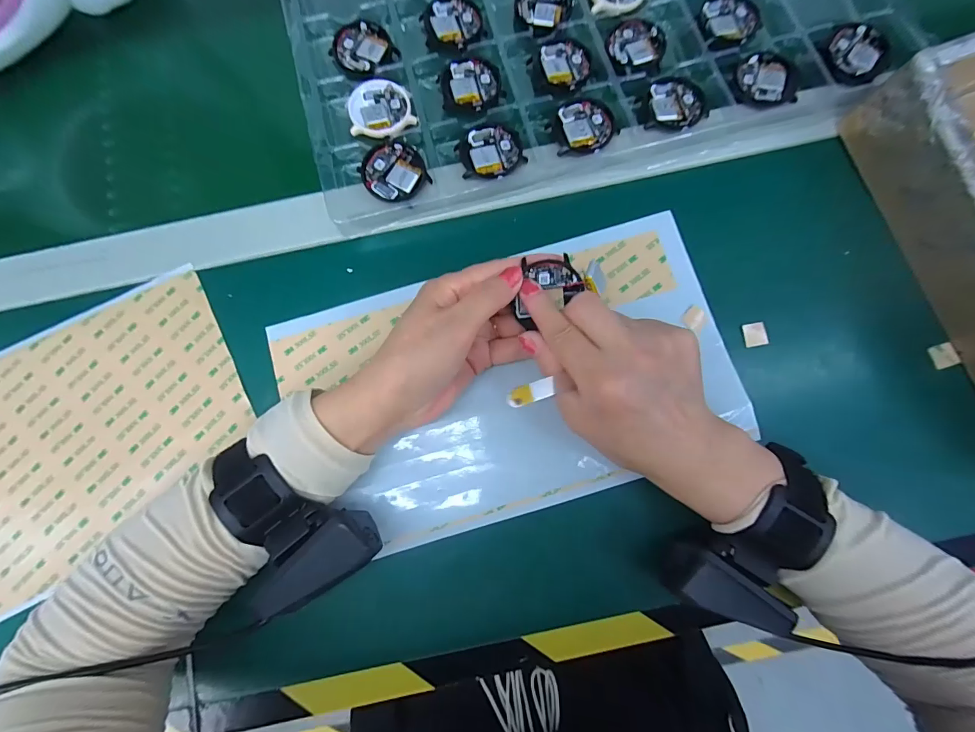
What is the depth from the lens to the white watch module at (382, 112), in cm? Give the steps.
Edges: (346, 109), (413, 109)
Physical size parallel to the image plane ≈ 5.0 cm
Apparent size = 413 − 346 = 67 px
Focal length ≈ 410 px
Depth = focal length × physical size ÷ apparent size = 410 × 5.0 ÷ 67 = 30.6 cm
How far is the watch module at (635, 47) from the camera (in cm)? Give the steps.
Edges: (605, 44), (665, 44)
Physical size parallel to the image plane ≈ 4.6 cm
Apparent size = 665 − 605 = 60 px
Depth = focal length × physical size ÷ apparent size = 410 × 4.6 ÷ 60 = 31.4 cm
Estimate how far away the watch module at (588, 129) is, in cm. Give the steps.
Edges: (554, 126), (615, 127)
Physical size parallel to the image plane ≈ 4.4 cm
Apparent size = √((615 − 554)² + (127 − 126)²) = 61 px
Depth = focal length × physical size ÷ apparent size = 410 × 4.4 ÷ 61 = 29.6 cm
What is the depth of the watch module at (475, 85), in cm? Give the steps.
Edges: (438, 83), (501, 83)
Physical size parallel to the image plane ≈ 4.7 cm
Apparent size = 501 − 438 = 63 px
Depth = focal length × physical size ÷ apparent size = 410 × 4.7 ÷ 63 = 30.6 cm
